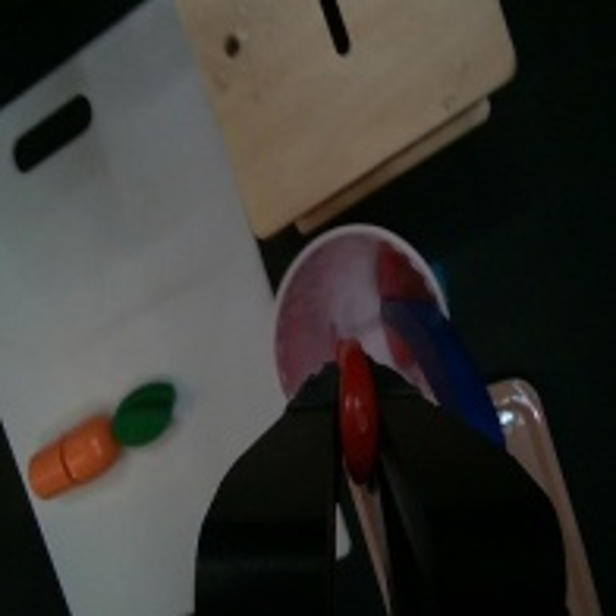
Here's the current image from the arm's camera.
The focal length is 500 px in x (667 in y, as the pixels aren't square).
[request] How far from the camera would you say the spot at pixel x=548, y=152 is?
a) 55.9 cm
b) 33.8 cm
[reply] b
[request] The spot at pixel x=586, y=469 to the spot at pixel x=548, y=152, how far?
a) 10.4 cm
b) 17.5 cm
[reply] b
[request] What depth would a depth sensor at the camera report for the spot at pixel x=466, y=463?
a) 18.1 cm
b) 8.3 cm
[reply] b
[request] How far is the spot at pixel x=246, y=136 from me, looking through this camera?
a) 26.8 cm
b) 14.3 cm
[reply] a
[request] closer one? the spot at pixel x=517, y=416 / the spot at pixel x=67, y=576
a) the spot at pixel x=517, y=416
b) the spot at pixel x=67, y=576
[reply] a
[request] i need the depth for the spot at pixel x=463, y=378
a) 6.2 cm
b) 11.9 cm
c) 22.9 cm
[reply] c
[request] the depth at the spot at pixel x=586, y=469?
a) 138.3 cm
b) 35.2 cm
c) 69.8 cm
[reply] b
